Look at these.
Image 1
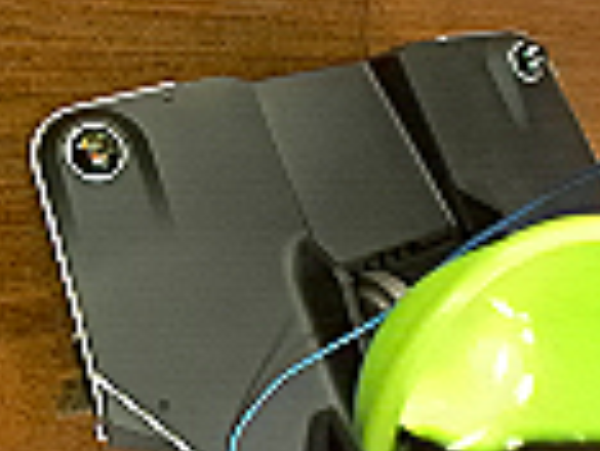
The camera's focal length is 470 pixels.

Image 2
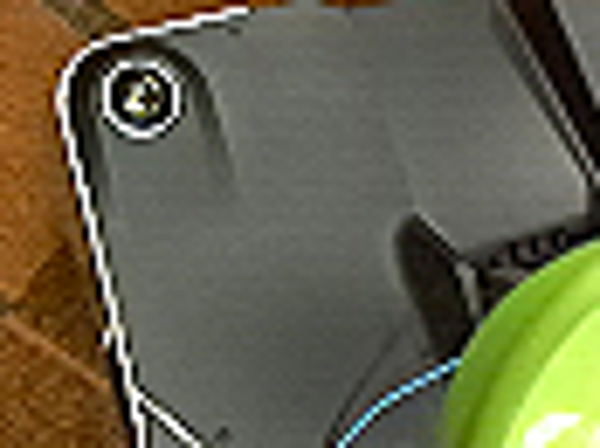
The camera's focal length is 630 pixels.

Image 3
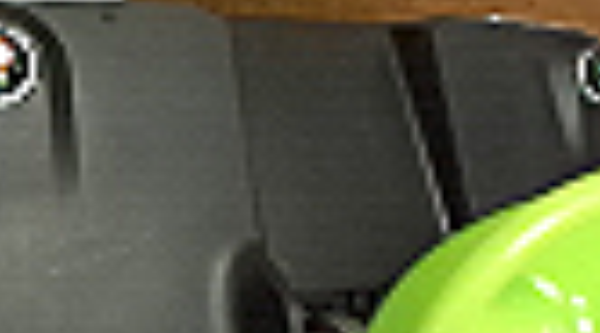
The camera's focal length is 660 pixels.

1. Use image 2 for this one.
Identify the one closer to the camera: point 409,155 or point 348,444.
Measured from the camera, the closer of point 409,155 and point 348,444 is point 348,444.
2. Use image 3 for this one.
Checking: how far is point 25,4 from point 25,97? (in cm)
The direct distance between point 25,4 and point 25,97 works out to 7.2 cm.
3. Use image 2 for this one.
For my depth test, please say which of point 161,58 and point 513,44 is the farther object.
In terms of distance to the camera, between point 161,58 and point 513,44 the larger belongs to point 513,44.
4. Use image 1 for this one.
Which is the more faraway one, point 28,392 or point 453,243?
Comparing how far point 28,392 and point 453,243 are from the camera, the farther is point 28,392.
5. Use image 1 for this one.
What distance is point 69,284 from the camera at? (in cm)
The camera depth at point 69,284 is 38.4 cm.
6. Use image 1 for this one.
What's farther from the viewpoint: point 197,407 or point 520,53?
Depth comparison of point 197,407 and point 520,53: the farther is point 520,53.
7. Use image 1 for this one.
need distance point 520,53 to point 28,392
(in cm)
The straight-line distance between point 520,53 and point 28,392 is 80.1 cm.
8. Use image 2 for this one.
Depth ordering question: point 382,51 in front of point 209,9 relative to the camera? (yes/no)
yes
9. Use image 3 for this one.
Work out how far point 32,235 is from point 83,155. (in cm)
Going straight from point 32,235 to point 83,155 covers 6.3 cm.
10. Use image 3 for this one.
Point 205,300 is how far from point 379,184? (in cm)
In the real scene, point 379,184 and point 205,300 are separated by 19.6 cm, point to point.
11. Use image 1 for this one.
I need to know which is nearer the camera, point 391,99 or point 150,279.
Between point 391,99 and point 150,279, the lens is nearest to point 150,279.
